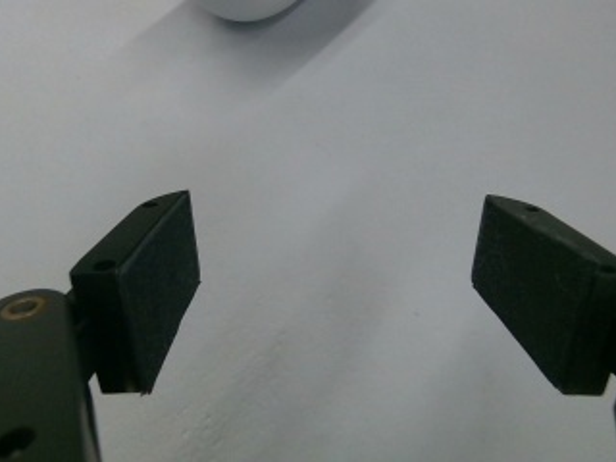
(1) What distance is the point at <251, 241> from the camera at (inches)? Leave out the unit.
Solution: 7.3
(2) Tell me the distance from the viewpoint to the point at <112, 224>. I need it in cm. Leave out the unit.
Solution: 19.1
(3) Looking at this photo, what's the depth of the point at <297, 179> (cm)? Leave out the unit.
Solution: 19.8
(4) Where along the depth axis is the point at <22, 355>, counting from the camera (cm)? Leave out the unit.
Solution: 6.1
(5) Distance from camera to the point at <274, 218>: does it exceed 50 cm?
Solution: no
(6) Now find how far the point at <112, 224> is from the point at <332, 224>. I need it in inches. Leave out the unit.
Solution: 4.0
